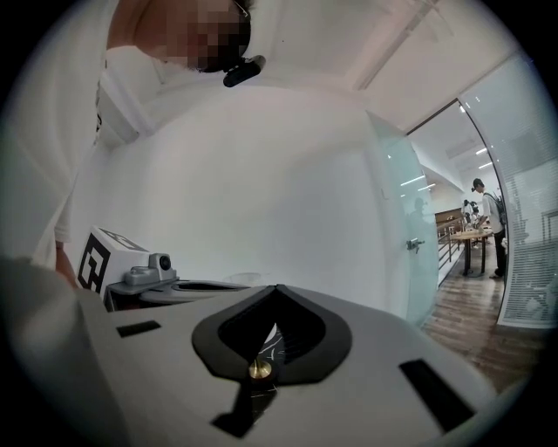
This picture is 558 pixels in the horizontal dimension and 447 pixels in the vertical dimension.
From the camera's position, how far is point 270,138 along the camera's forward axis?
79.8 centimetres

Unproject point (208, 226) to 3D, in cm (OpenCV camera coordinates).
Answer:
(-38.7, 2.7, 66.4)

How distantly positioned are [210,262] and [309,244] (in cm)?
55.8

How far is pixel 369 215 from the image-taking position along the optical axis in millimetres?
880

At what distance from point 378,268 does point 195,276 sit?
1.236 m

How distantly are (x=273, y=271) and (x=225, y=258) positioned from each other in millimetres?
266

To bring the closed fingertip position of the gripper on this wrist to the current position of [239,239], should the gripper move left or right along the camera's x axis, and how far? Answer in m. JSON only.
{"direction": "left", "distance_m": 0.211}

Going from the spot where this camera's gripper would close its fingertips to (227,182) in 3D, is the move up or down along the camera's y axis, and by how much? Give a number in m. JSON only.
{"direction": "up", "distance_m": 0.275}

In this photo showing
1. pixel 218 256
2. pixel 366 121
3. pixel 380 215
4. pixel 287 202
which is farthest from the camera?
pixel 366 121

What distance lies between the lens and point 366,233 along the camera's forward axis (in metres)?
0.853

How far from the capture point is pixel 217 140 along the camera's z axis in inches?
28.74

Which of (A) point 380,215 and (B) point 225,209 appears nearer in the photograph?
(B) point 225,209

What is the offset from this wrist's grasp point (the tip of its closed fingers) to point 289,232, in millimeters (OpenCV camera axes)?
(57, 10, 632)

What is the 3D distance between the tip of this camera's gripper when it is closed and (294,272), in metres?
0.656

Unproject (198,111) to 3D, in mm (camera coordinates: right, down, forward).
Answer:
(-622, -839, 730)

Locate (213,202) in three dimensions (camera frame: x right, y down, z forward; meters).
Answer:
(-0.373, -0.108, 0.684)

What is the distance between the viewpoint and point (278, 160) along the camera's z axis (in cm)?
78.7

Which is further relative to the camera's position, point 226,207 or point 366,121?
point 366,121

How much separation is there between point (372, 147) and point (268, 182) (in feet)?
3.560

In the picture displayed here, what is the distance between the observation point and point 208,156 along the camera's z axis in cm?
70.9

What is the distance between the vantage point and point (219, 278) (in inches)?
24.93

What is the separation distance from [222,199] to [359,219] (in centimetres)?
90.7

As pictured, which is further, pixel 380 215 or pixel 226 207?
pixel 380 215

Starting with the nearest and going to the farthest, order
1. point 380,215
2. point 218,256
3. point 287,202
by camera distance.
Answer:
point 218,256 < point 287,202 < point 380,215

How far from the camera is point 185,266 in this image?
2.006 feet

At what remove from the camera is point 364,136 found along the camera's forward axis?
0.992 m

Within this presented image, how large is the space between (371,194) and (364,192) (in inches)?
3.13
